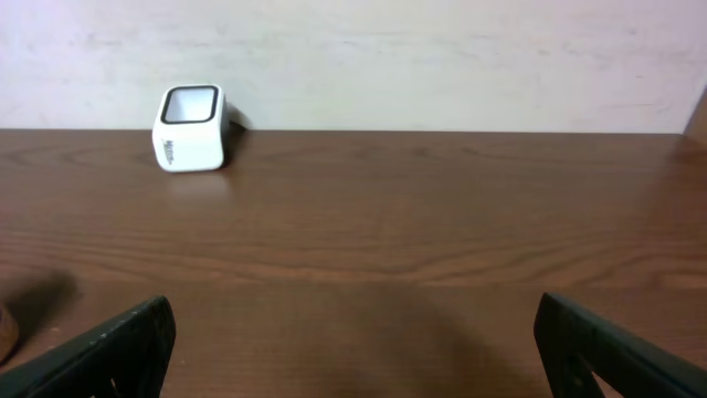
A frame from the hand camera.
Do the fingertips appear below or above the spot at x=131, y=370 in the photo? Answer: above
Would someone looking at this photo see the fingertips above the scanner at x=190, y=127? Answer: no
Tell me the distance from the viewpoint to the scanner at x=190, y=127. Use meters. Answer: 0.455
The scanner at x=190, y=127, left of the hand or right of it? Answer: left
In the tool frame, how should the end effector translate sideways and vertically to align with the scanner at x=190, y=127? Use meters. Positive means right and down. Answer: -0.206, 0.037
